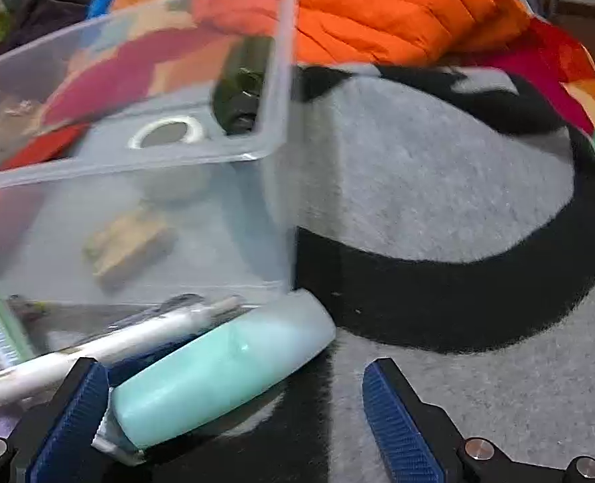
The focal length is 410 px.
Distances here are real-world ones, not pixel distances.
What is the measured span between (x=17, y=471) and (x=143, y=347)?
0.215 ft

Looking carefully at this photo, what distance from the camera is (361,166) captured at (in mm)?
188

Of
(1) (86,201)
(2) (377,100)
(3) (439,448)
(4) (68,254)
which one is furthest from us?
(2) (377,100)

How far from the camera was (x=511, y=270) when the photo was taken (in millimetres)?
142

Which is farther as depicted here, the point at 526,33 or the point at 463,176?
the point at 526,33

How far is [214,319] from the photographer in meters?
0.13

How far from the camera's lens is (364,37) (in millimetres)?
389

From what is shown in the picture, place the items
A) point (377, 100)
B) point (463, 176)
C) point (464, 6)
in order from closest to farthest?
1. point (463, 176)
2. point (377, 100)
3. point (464, 6)

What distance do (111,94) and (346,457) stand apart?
0.25 meters

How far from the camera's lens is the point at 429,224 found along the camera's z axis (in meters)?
0.16

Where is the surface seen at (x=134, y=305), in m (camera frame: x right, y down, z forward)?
(-0.063, 0.025, 0.152)

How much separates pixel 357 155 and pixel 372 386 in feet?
0.38

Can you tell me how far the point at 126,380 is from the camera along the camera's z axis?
4.37 inches

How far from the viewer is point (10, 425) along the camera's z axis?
0.10 metres

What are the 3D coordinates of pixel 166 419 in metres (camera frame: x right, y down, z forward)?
(-0.036, 0.051, 0.106)

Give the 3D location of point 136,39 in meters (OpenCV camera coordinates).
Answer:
(-0.092, -0.123, 0.214)

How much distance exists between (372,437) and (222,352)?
2.06 inches

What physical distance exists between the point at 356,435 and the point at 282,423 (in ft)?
0.07

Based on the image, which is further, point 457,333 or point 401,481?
point 457,333

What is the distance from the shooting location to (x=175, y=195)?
103 millimetres

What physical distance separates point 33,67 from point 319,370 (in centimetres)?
26.0

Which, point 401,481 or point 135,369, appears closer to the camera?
point 401,481

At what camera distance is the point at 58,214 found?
0.11 meters
